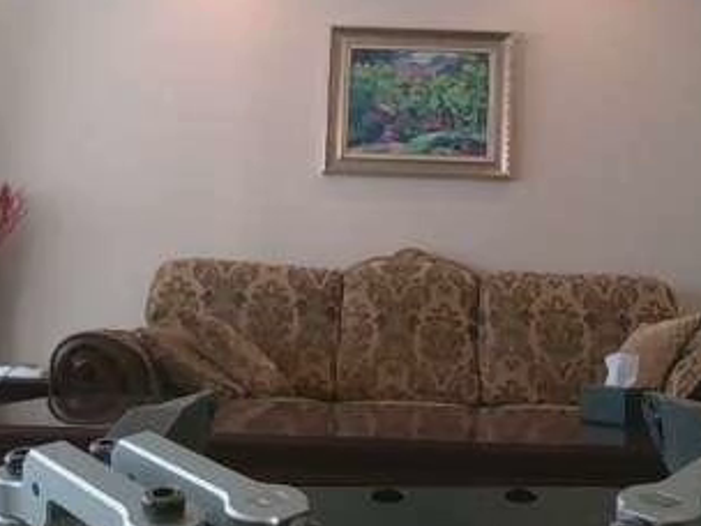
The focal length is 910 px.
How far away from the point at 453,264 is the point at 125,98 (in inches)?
61.51

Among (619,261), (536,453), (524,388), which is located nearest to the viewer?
(536,453)

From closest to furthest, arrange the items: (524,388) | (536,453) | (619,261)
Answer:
(536,453), (524,388), (619,261)

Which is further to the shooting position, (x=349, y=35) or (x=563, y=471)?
(x=349, y=35)

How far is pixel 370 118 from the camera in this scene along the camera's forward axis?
3778mm

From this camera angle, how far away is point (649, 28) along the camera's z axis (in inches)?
148.02

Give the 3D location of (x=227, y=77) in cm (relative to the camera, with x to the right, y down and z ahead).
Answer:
(-52.4, -79.5, 383.1)

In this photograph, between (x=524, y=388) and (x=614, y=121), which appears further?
(x=614, y=121)

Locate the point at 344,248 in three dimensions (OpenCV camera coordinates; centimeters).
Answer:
(-2.0, -6.6, 374.6)

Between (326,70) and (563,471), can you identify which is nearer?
(563,471)

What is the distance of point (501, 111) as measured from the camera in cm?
374.6

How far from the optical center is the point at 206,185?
379.6cm

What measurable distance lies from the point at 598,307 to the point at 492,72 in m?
1.104

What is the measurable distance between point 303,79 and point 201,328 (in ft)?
4.322

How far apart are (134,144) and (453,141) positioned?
4.405ft

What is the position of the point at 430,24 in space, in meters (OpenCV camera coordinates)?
(0.344, -1.028, 3.809)

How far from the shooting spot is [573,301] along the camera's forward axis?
336.7cm

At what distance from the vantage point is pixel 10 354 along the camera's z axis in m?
3.699

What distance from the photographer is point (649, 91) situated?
3.737m

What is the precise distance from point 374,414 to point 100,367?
1166 mm

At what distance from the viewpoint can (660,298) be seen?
3370 millimetres

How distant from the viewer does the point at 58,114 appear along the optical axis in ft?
12.633

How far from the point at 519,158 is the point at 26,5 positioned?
2.229 metres
